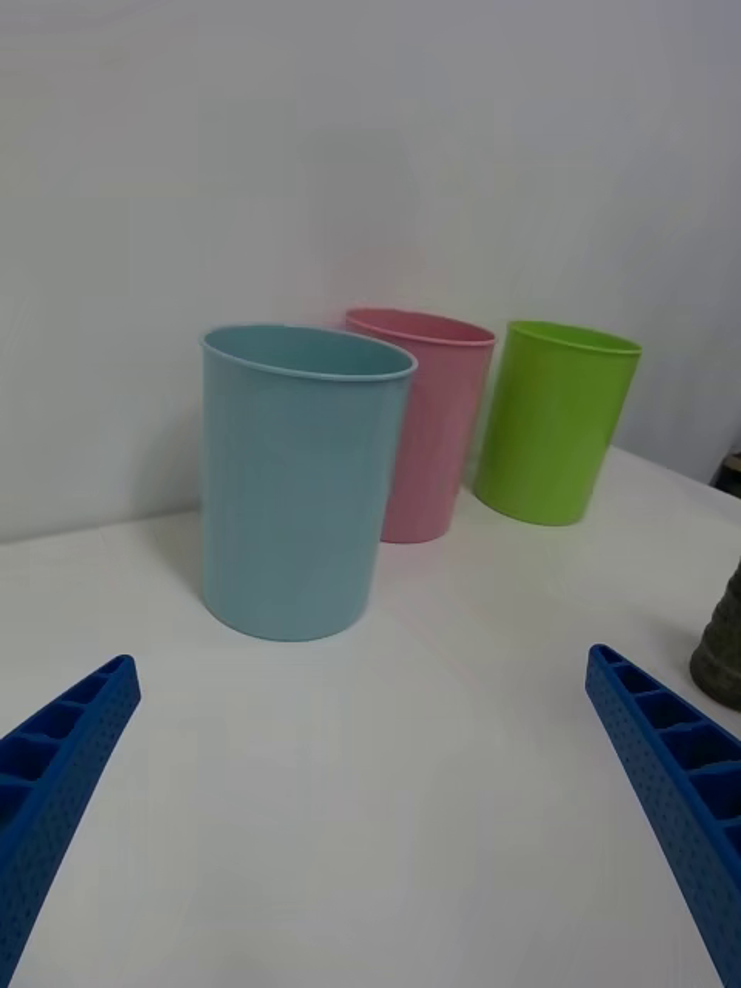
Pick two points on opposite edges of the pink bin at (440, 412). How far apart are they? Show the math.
True size ≈ 24.3 cm
Edges: (420, 314), (420, 541)
Apparent size = 541 − 314 = 227 px
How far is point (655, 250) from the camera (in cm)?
89.4
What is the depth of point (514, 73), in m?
0.630
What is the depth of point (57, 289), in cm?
46.5
